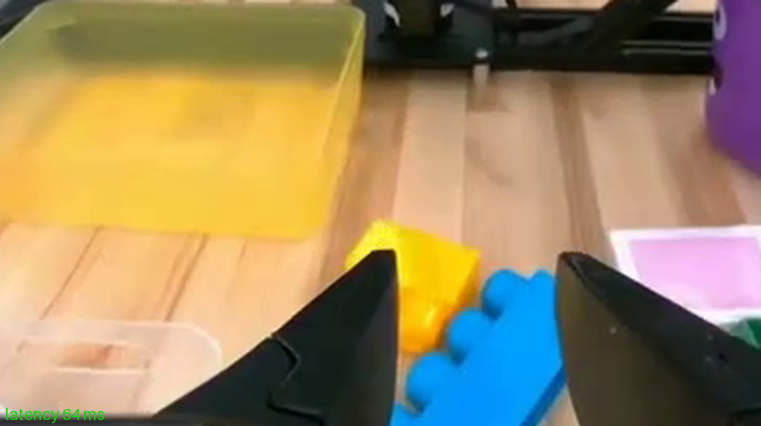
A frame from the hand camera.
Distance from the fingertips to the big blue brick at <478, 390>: 7.9 inches.
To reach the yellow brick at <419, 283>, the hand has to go left.
